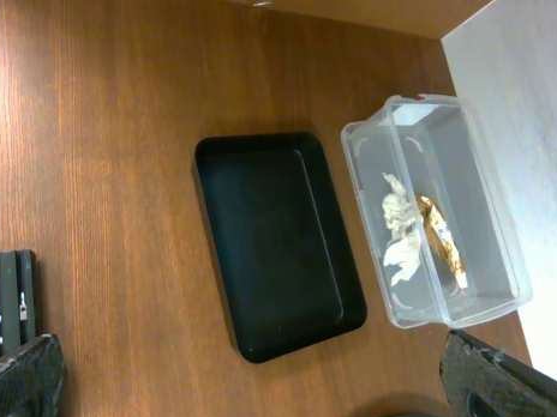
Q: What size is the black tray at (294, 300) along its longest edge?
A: 11.0 inches
